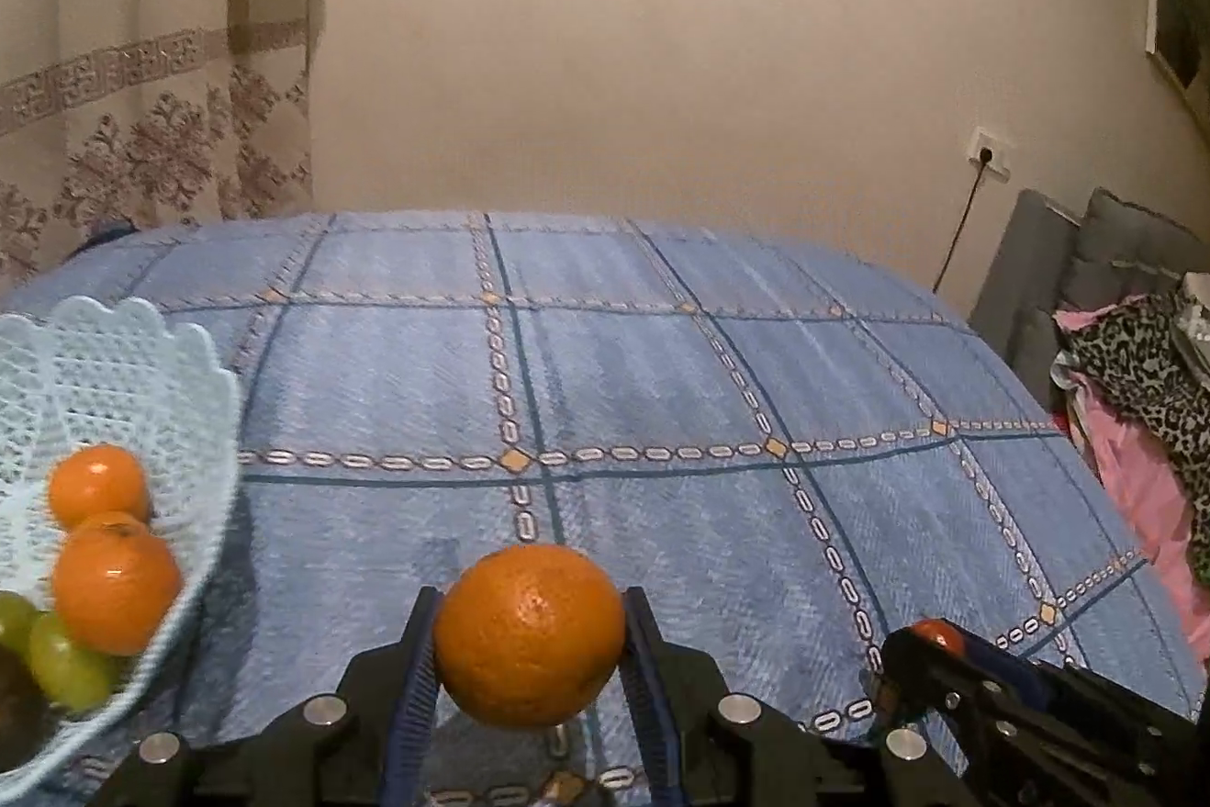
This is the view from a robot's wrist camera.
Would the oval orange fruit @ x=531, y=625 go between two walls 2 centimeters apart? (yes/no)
no

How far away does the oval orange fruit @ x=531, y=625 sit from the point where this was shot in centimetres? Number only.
9.5

